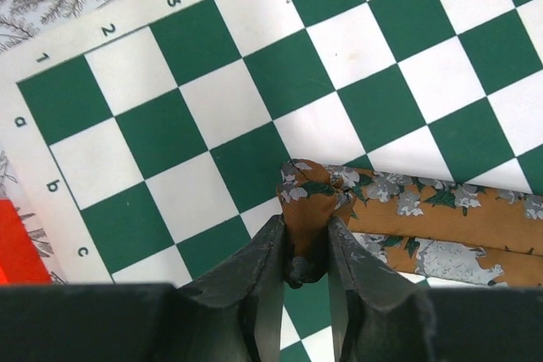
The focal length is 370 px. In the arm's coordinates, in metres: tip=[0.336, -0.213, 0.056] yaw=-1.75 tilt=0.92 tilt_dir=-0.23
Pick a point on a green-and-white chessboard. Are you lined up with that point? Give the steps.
Green-and-white chessboard: pixel (463, 75)
Where the gripper would land if it went straight down: (306, 223)
Gap right in the image: about 0.088 m
Gap up in the image: about 0.077 m
Image right, in the arm's axes = (cos(yaw), sin(yaw)) = (cos(-1.75), sin(-1.75)) = (-0.178, -0.984)
Image up, in the arm's axes = (-sin(yaw), cos(yaw)) = (0.984, -0.178)
Move = gap right * image right + gap up * image up = 0.088 * (-0.178, -0.984) + 0.077 * (0.984, -0.178) = (0.060, -0.100) m
Goal = tip + move = (0.336, -0.213) + (0.060, -0.100) = (0.396, -0.313) m
Length of the move = sqrt(0.060^2 + (-0.100)^2) = 0.117 m
Lined up (within 0.02 m)? 0.117 >= 0.02, so no
